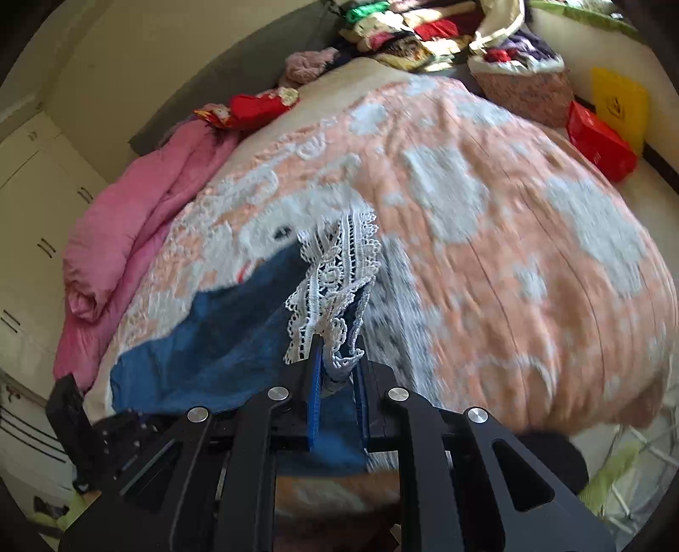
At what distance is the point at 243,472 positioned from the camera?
1.80 inches

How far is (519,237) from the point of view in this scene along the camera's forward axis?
19.1cm

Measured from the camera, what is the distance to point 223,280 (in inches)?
14.62

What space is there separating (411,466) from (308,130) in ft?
2.291

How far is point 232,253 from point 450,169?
344 mm

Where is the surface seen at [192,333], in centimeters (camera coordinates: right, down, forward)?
(-19.8, 7.3, 31.3)

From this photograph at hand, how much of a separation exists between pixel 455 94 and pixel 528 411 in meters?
0.552

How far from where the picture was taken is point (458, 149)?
281mm

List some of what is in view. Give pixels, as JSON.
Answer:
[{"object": "white lace hem", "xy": [335, 271]}]

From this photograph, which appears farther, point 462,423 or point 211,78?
point 211,78

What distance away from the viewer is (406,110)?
0.422 meters

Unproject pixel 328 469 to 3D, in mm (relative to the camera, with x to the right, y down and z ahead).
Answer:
(-7, 159, 177)

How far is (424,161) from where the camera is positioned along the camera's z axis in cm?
29.6

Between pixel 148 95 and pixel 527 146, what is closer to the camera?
pixel 527 146

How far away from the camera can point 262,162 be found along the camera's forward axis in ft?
1.993

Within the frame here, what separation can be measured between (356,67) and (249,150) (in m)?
0.752

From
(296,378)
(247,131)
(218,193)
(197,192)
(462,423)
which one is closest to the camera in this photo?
(462,423)

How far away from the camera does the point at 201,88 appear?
1.455 meters
